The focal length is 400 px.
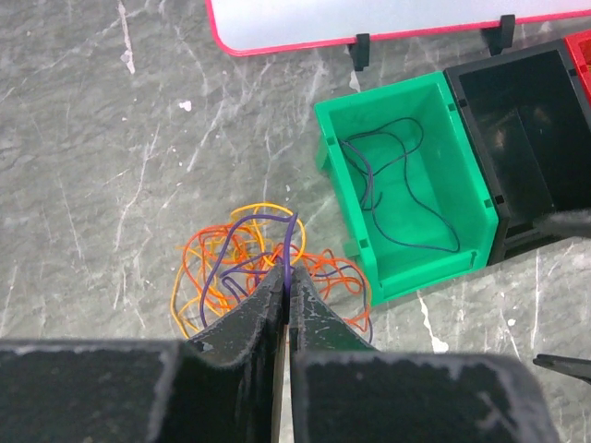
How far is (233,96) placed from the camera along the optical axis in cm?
41.7

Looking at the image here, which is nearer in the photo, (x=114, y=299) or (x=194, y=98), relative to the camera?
(x=114, y=299)

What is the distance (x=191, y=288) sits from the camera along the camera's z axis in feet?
1.275

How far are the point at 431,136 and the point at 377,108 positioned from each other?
63 mm

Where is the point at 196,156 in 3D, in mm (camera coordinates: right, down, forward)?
(-100, -66, 407)

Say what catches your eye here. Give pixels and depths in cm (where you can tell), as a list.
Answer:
- black bin (531,148): 41.9 cm
- green bin (480,221): 34.0 cm
- thin purple cable (288,240)
- cables (235,267)

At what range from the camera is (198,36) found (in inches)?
16.73

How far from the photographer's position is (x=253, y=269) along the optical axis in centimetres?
39.2

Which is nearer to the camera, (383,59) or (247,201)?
(247,201)

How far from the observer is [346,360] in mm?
33

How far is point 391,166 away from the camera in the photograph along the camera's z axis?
40.9 cm

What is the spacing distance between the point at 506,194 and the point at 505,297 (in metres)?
0.107

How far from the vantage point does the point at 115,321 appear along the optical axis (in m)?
0.382

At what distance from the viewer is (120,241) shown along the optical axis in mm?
392

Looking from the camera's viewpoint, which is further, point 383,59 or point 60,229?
point 383,59

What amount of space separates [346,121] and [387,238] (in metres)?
0.123

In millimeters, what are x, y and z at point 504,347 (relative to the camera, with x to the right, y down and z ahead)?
(210, 127, 391)

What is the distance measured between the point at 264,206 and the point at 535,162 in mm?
292
